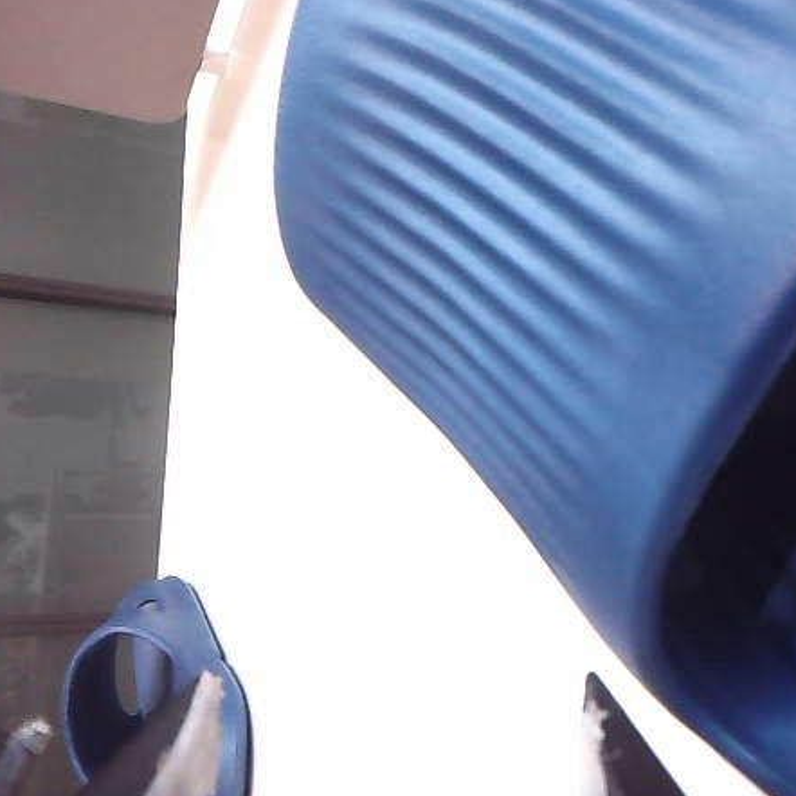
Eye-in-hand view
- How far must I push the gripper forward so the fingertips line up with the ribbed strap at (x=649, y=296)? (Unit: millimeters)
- The ribbed strap at (x=649, y=296) is 15 millimeters ahead.
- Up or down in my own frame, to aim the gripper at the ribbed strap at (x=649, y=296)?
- The gripper should go up.
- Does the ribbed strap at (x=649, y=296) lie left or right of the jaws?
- I'd say right.
